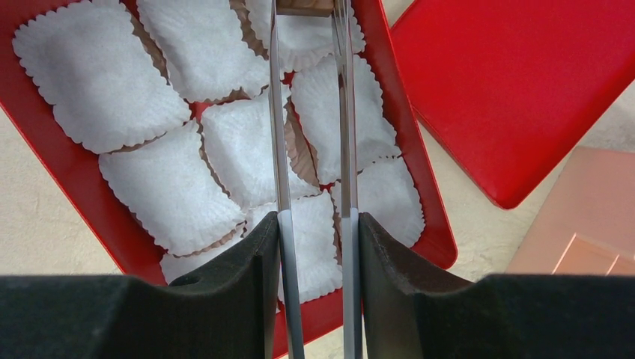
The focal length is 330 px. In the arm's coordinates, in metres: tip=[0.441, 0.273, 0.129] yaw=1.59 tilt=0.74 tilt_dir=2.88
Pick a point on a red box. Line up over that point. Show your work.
Red box: at (69, 162)
Where the gripper would land: (290, 182)
Offset right in the picture: about -0.129 m
Offset up in the picture: about 0.021 m
Picture right, in the arm's axes = (cos(yaw), sin(yaw)) = (cos(1.59), sin(1.59)) = (-0.019, 1.000)
Picture up, in the arm's axes = (-sin(yaw), cos(yaw)) = (-1.000, -0.019)
Move = offset right * picture right + offset up * picture up = -0.129 * (-0.019, 1.000) + 0.021 * (-1.000, -0.019) = (-0.019, -0.129) m
Goal = tip + move = (0.441, 0.273) + (-0.019, -0.129) = (0.422, 0.144) m
Distance to move = sqrt((-0.019)^2 + (-0.129)^2) = 0.130 m
Already lined up (within 0.02 m)? 0.130 >= 0.02, so no
